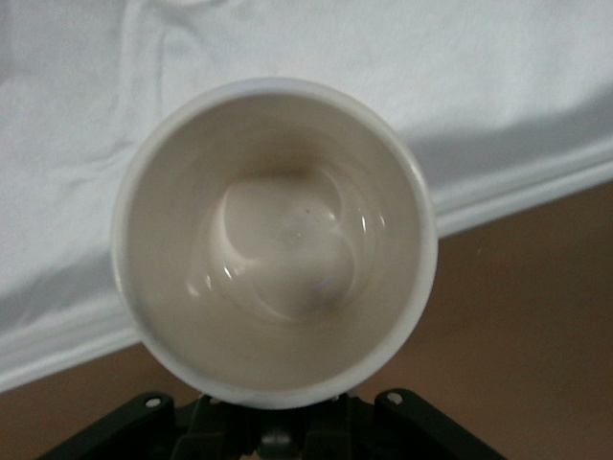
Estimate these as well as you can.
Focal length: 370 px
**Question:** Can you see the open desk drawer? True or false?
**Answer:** False

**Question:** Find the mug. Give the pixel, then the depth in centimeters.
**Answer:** 273,239, 15.6 cm

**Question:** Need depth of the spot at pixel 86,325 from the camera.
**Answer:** 24.1 cm from the camera.

